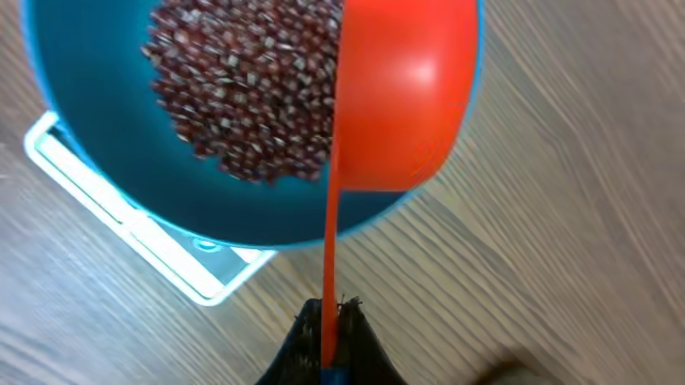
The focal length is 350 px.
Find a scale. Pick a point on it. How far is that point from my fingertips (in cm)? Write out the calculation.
Where the fingertips would meet: at (338, 318), depth ≈ 9.5 cm
Scale: at (208, 268), depth ≈ 22.3 cm
Forward = object depth - fingertip depth = 22.3 - 9.5 = 12.8 cm
Right of the fingertips ≈ -8.4 cm
Down from the fingertips ≈ 1.5 cm
Distance = √(forward² + right² + down²) = √(12.8² + (-8.4)² + 1.5²) = 15.4 cm
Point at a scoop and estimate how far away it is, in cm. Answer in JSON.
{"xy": [408, 58], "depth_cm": 9.1}
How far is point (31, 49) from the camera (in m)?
0.121
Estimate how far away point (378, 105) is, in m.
0.093
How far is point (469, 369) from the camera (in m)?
0.275
